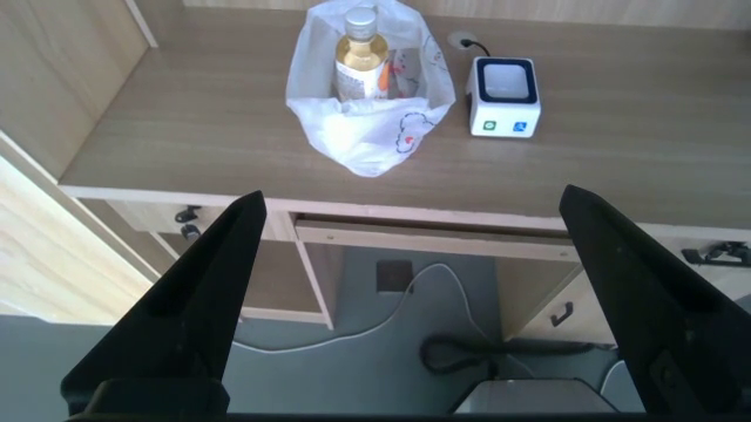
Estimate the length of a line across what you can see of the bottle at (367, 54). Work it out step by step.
Real size ≈ 6.6 cm
Endpoints: (336, 54), (387, 54)
Size in pixels = 387 - 336 = 51 px
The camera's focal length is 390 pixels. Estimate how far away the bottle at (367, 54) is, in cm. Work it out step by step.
Distance = focal length * real size / size in pixels = 390 * 6.6 / 51 = 50.5 cm
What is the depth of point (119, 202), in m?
0.607
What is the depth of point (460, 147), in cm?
59.6
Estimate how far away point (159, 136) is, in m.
0.609
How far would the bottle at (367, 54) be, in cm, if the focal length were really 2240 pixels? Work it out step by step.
Distance = focal length * real size / size in pixels = 2240 * 6.6 / 51 = 289.9 cm
